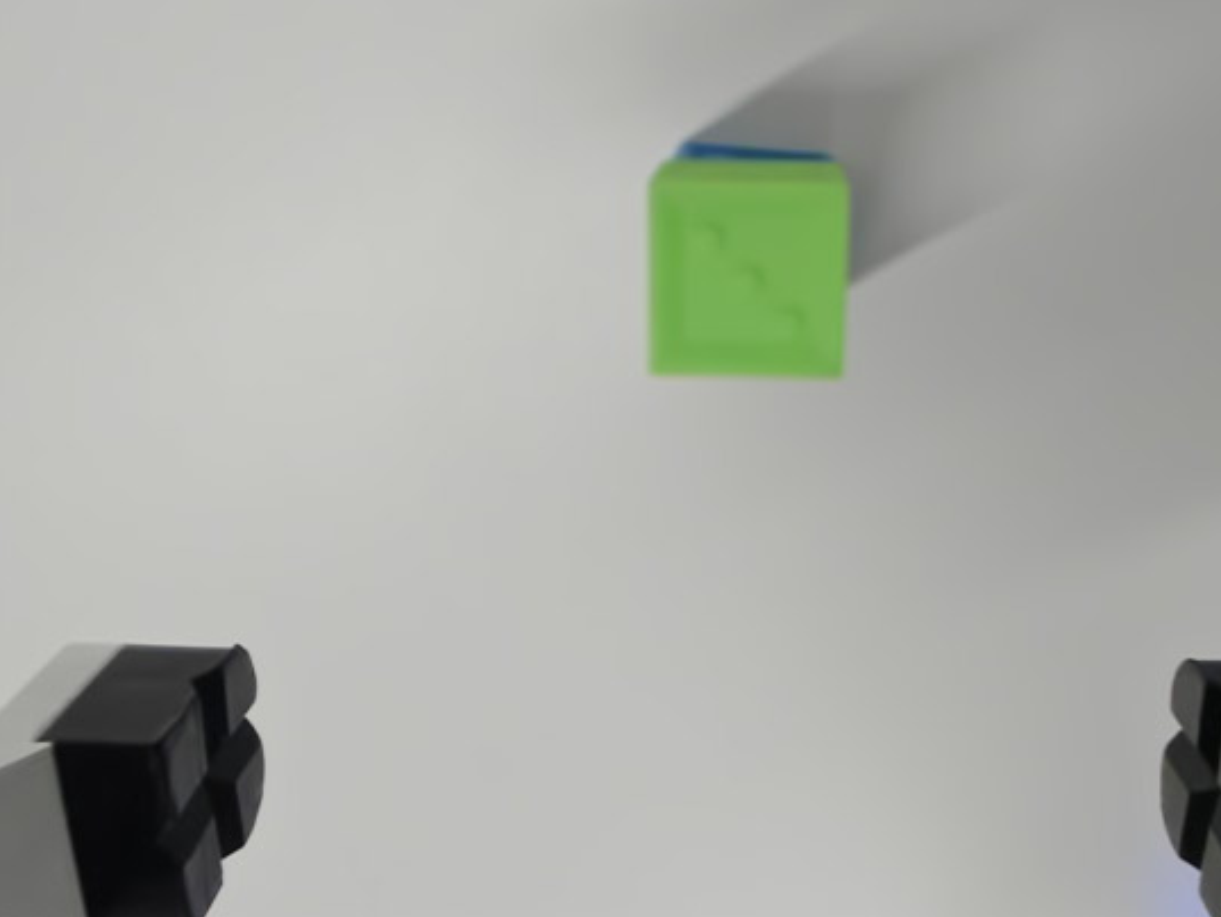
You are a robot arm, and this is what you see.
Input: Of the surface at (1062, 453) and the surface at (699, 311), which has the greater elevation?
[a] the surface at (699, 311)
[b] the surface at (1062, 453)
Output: [a] the surface at (699, 311)
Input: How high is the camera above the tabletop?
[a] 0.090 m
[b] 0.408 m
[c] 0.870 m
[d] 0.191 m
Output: [b] 0.408 m
